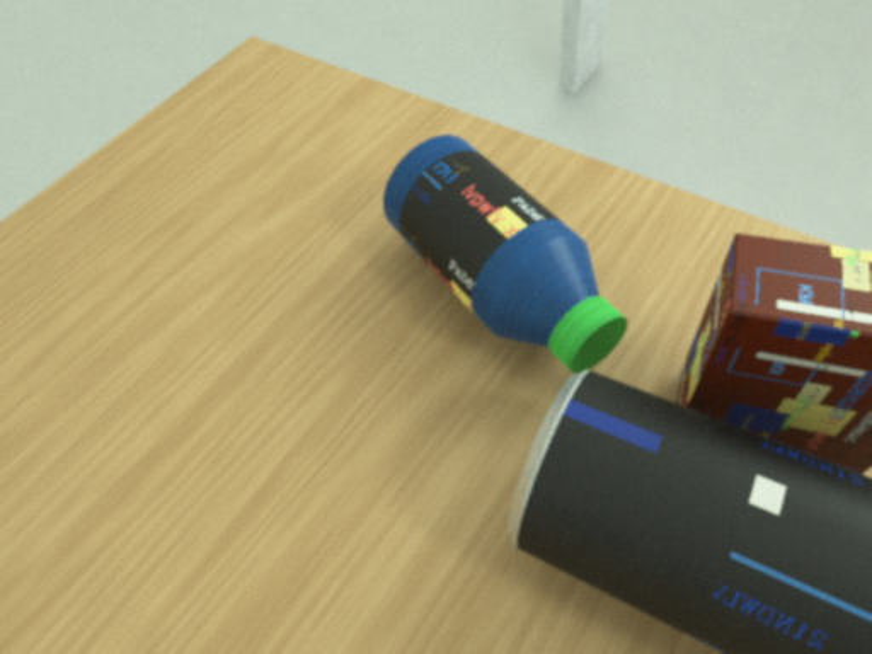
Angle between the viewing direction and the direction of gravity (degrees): 35°
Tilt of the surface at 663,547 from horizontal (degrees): 41°
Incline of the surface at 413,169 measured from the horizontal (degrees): 27°
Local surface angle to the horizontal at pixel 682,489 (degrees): 12°
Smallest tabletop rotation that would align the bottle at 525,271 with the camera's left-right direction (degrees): 56°
